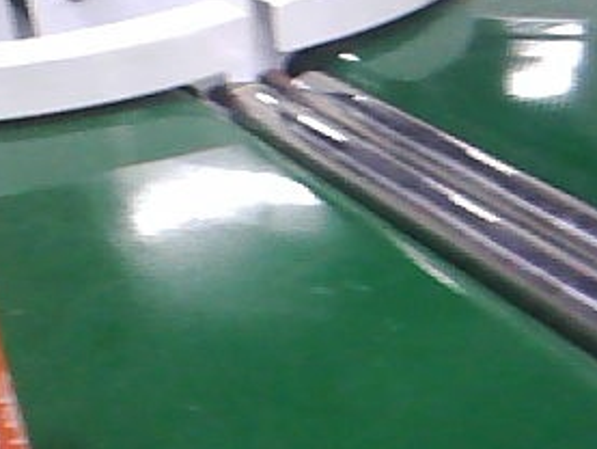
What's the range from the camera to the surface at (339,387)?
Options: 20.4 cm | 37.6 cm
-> 37.6 cm
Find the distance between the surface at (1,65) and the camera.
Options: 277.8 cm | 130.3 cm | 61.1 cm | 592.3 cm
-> 61.1 cm
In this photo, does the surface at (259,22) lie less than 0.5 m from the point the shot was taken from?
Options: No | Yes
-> No
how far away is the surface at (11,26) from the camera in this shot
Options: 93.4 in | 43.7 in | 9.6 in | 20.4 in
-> 43.7 in
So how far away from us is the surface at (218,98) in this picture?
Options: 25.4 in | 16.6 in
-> 25.4 in
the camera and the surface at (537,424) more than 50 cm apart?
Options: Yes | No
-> No
